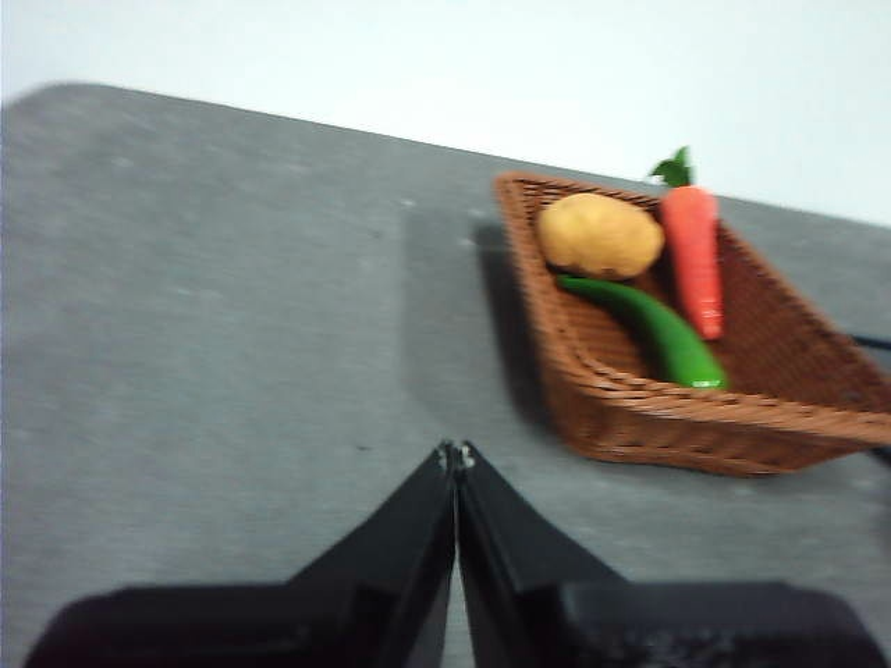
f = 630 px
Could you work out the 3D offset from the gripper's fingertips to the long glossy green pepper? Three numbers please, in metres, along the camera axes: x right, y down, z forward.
(0.130, -0.014, 0.227)
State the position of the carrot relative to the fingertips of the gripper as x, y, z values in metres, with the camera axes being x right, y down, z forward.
(0.180, -0.126, 0.360)
